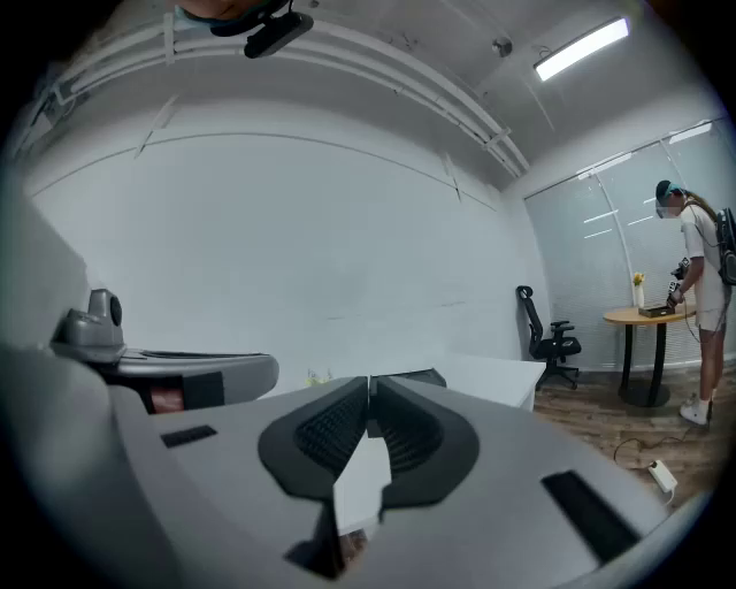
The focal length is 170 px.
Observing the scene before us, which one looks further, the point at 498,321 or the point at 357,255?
the point at 498,321

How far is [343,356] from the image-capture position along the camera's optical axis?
28.49 inches

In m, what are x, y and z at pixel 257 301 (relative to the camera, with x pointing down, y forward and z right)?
(0.037, 0.605, -0.440)

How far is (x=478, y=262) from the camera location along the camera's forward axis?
1320mm

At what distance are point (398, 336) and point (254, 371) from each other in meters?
0.81

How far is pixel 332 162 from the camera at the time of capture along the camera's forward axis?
0.84 m

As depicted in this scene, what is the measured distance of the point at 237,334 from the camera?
0.55 metres

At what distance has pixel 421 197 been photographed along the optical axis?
1.12 meters

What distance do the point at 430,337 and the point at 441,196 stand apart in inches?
42.94

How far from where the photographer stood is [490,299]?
1.33 metres

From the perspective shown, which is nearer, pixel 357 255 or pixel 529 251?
pixel 357 255

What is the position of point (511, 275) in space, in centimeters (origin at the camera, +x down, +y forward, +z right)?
(-19.1, 164.1, 157.9)

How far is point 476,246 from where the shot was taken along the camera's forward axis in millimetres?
1347

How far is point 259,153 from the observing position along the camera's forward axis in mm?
664

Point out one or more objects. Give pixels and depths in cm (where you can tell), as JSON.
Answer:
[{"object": "box", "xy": [420, 376], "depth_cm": 54.2}, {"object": "office chair", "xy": [550, 335]}]

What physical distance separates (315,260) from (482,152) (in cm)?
322.8

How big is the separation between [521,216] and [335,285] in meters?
2.63

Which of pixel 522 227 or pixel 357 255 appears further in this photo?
pixel 522 227
